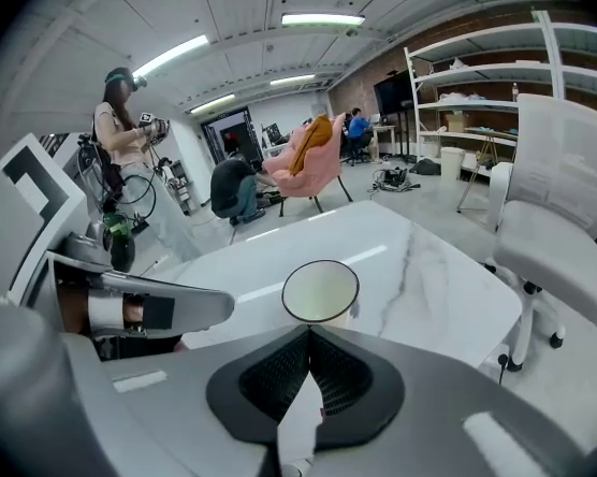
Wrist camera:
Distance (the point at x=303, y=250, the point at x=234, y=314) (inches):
8
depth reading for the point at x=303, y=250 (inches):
15
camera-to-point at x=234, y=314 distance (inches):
11
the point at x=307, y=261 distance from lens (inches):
13
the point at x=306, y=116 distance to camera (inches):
185
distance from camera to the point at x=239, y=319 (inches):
10
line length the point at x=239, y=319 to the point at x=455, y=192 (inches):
83
